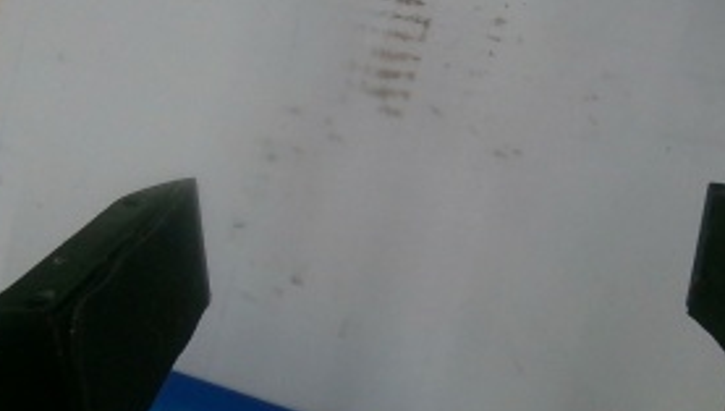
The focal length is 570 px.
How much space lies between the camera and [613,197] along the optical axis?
31.6cm

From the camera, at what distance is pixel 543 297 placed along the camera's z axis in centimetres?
32.8

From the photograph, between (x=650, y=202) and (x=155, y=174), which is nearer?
(x=650, y=202)

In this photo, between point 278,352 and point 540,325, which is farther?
point 278,352

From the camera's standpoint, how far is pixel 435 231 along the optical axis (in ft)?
1.10

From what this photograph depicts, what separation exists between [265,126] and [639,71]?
22.1cm

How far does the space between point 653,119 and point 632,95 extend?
18 millimetres

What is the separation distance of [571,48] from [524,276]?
0.438 feet

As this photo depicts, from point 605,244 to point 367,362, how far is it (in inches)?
6.14

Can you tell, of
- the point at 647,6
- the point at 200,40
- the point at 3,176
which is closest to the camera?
the point at 647,6

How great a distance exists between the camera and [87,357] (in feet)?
0.22

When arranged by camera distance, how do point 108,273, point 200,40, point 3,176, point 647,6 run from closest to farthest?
point 108,273
point 647,6
point 200,40
point 3,176

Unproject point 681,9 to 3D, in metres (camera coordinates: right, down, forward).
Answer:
(0.178, -0.110, 0.301)

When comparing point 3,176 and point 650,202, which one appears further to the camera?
point 3,176

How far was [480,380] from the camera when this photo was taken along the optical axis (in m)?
0.34

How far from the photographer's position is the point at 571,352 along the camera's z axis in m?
0.33

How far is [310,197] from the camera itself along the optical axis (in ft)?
1.14

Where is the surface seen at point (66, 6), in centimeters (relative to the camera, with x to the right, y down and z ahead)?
(-19.0, -12.8, 36.6)

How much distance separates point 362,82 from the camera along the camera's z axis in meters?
0.34

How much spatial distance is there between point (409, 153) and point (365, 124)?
32 mm

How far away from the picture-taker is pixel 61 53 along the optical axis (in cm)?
36.9

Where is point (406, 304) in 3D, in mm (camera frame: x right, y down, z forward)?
(27, 59, 342)
